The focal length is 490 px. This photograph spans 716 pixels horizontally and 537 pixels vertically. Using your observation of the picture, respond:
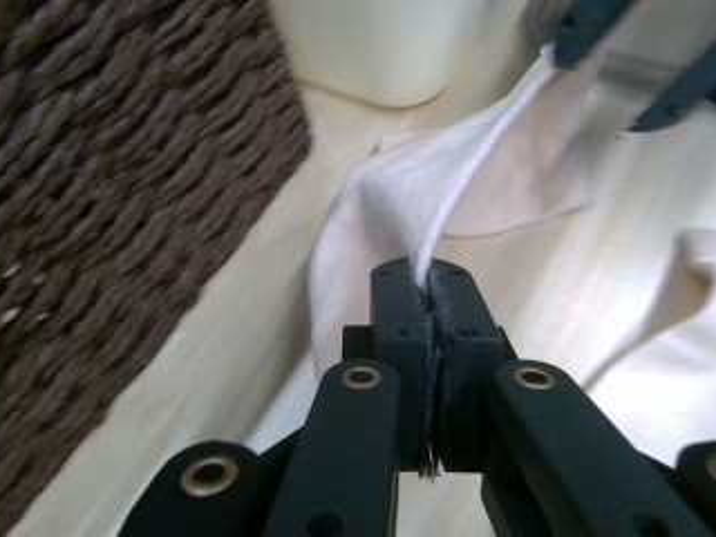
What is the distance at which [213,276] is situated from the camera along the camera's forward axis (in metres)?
0.191

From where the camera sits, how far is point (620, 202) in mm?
181

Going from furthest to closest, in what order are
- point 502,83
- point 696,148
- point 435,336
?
point 502,83 > point 696,148 > point 435,336

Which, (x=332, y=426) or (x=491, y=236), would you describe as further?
(x=491, y=236)

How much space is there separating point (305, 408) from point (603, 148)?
15.3cm

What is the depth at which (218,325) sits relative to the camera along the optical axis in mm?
183

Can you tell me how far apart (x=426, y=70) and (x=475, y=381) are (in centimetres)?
15.2

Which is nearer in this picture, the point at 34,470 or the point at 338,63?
the point at 34,470

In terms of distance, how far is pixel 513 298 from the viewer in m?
0.172

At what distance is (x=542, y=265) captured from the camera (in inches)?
6.92

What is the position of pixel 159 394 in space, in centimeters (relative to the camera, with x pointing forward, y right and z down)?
(17.6, -7.1, 4.5)

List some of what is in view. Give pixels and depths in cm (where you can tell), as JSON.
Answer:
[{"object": "pale sock", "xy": [426, 189]}, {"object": "table", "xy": [238, 370], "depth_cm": 17.6}]

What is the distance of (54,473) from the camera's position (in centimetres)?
16.7

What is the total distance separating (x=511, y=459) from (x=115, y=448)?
0.151m

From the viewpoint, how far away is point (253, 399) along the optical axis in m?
0.171

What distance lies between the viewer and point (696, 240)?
171 mm

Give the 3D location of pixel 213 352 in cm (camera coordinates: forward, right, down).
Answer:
(18.0, -5.3, 3.1)

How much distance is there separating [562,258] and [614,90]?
83mm
